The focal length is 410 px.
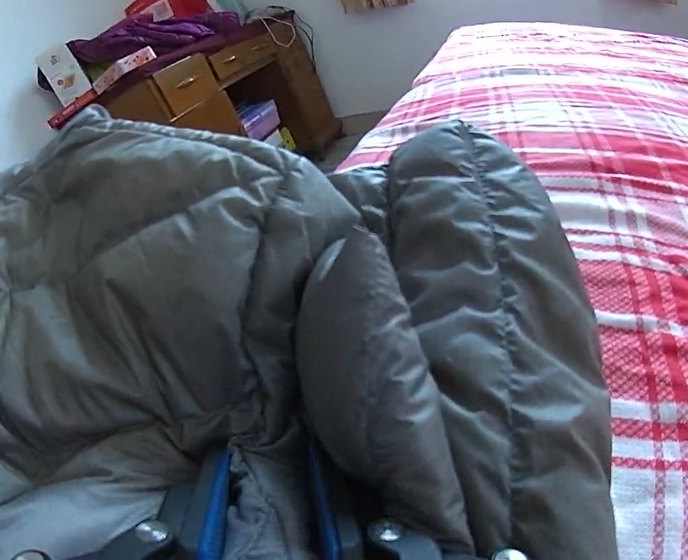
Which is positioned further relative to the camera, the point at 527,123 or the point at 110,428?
the point at 527,123

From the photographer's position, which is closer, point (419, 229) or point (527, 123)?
point (419, 229)

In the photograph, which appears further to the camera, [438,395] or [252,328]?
[252,328]

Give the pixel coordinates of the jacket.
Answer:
(120, 268)

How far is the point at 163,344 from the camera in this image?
11.7cm

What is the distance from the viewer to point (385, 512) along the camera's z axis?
84mm

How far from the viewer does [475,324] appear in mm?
107

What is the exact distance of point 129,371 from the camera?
11.5 centimetres

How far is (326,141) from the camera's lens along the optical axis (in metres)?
1.945

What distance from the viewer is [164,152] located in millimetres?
133

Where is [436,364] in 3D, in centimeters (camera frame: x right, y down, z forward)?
(2.5, 2.1, 10.3)

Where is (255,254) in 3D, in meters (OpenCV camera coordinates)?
(-0.028, -0.008, 0.129)

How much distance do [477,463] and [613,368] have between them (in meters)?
0.070

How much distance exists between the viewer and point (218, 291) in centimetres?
12.1

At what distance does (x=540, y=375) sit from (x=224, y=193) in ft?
0.367

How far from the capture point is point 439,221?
4.89 inches

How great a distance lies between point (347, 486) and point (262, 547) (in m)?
0.027

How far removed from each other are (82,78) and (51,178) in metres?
1.405
